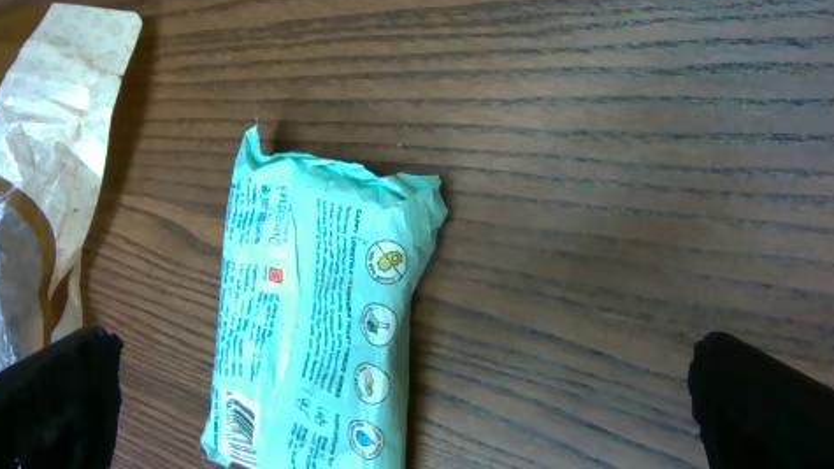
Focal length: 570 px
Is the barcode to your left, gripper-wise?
Yes
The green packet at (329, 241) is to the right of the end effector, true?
No
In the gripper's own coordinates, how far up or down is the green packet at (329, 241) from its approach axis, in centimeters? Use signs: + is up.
-2.7
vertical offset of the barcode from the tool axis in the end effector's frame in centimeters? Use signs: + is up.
-9.0
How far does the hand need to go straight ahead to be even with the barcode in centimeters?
6.5
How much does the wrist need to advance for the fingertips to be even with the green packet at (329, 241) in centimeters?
7.6
